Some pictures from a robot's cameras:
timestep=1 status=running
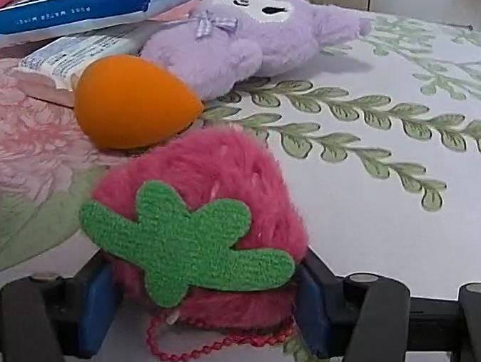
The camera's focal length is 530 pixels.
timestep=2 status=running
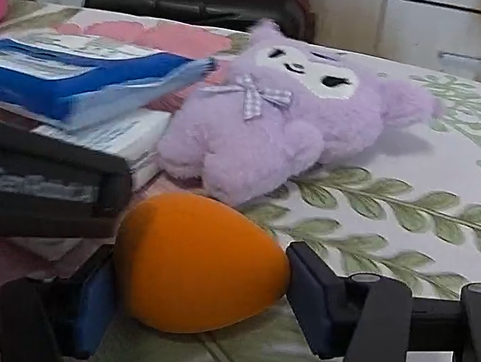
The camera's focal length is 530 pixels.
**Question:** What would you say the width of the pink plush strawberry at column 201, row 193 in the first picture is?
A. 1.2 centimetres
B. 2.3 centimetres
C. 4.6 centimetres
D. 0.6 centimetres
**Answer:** C

